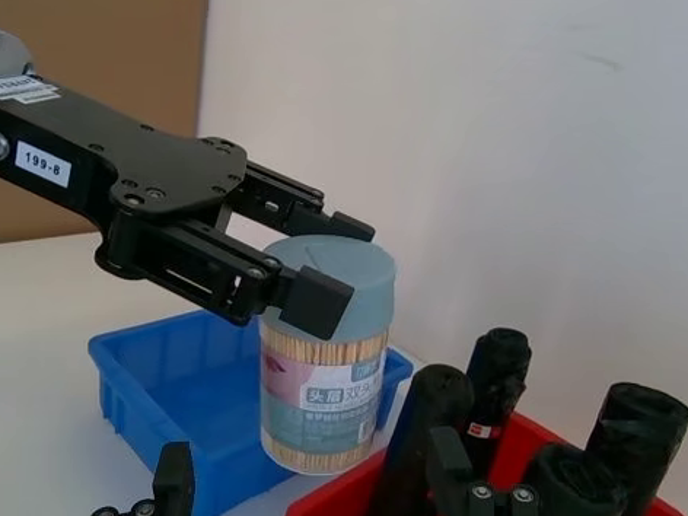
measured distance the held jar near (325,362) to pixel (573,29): 44 centimetres
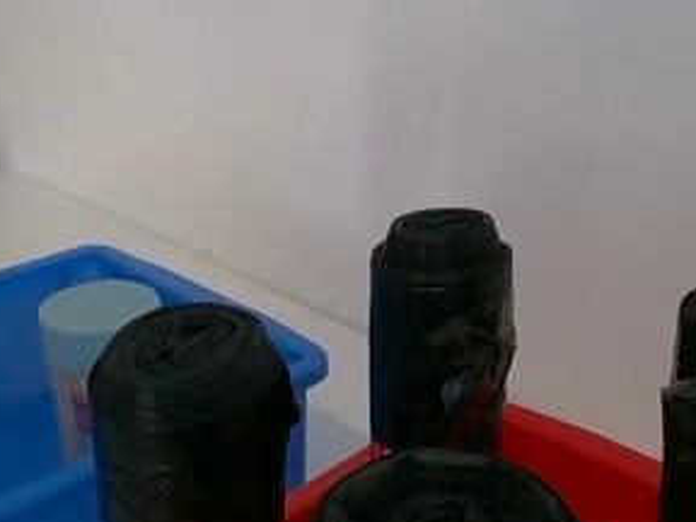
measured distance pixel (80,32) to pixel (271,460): 55 centimetres
